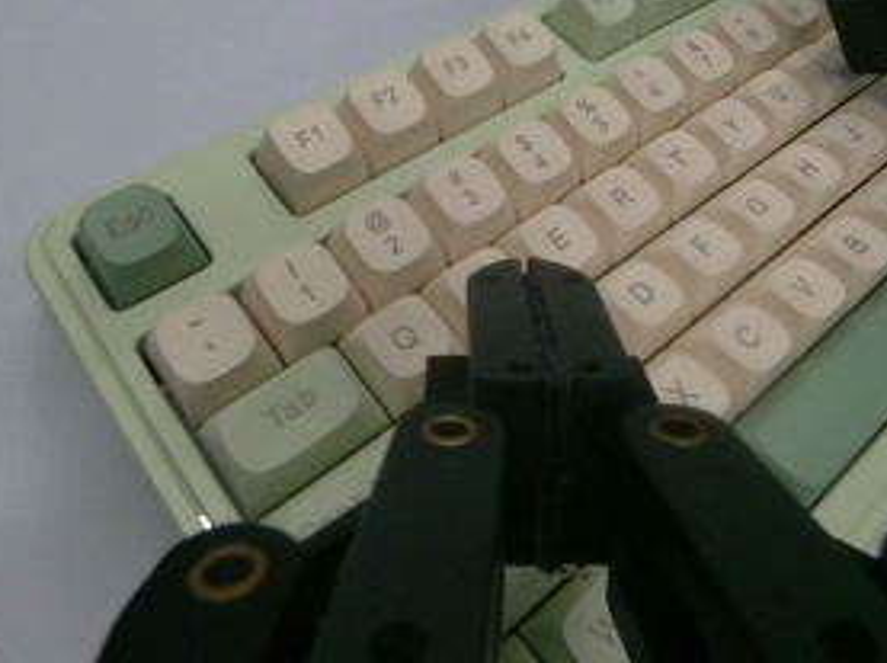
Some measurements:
Q: When the keyboard @ [834, 229] is moved to the key @ [309, 414], is the motion up or down in the image?
A: Down
Q: Does the keyboard @ [834, 229] need moving right or left to be centred horizontally in the frame?
A: Left
Q: Is the green space bar @ [811, 424] found to the left or right of the key @ [309, 414] in this wrist-cam image?
A: Right
Q: Against the green space bar @ [811, 424], is the keyboard @ [834, 229] down or up in the picture?
A: Up
